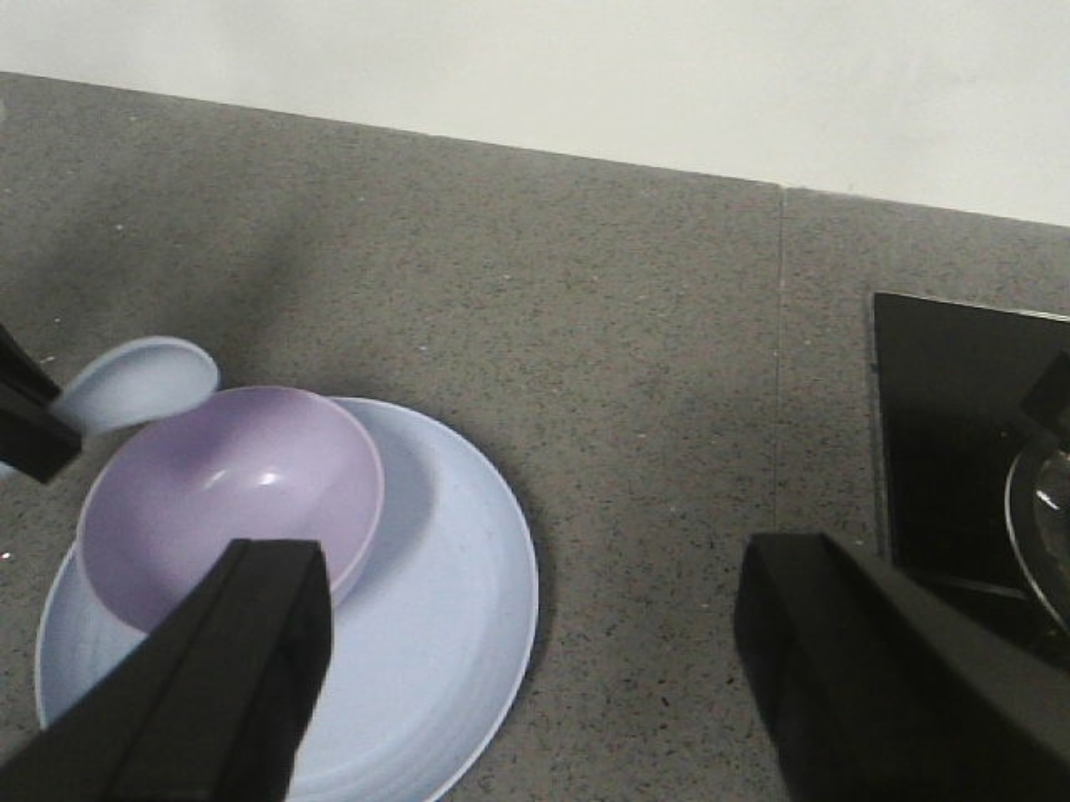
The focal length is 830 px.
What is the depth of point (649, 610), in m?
0.41
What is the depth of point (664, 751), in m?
0.37
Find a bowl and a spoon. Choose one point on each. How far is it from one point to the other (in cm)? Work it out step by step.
Bowl: pixel (264, 463), depth ≈ 43.2 cm
Spoon: pixel (154, 376), depth ≈ 34.7 cm
Gap in the image plane ≈ 4.9 cm
Depth gap = 43.2 - 34.7 = 8.5 cm
Straight-line distance = sqrt(gap in the image plane^2 + depth gap^2) = sqrt(4.9^2 + 8.5^2) = 9.8 cm
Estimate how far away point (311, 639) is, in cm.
10.2
